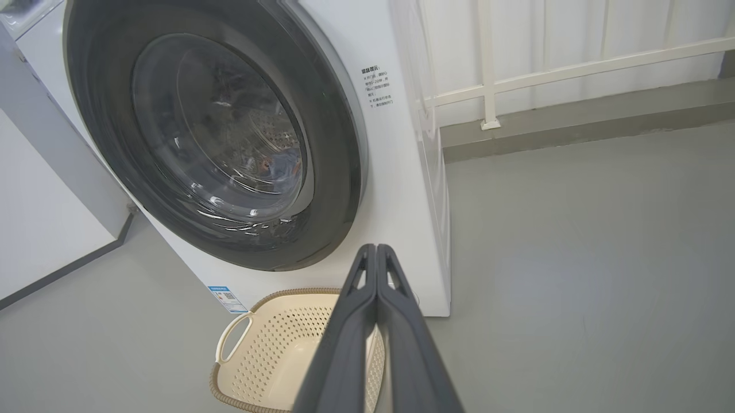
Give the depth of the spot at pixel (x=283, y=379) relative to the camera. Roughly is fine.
56 centimeters.

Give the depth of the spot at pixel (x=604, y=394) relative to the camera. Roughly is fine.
39 centimeters.

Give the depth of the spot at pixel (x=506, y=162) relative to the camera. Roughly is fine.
104 centimeters.

